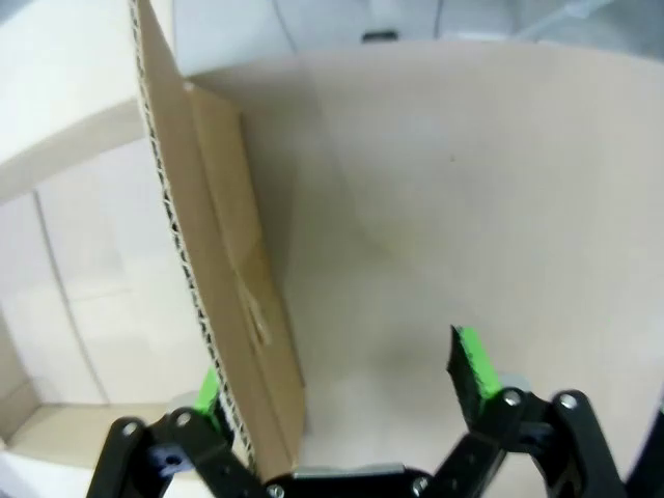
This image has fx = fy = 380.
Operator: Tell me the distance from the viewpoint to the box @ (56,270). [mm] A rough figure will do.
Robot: Close to 307 mm.
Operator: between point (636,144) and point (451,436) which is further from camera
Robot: Point (451,436) is the farther one.
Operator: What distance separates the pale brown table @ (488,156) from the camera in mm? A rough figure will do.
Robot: I'd estimate 275 mm.
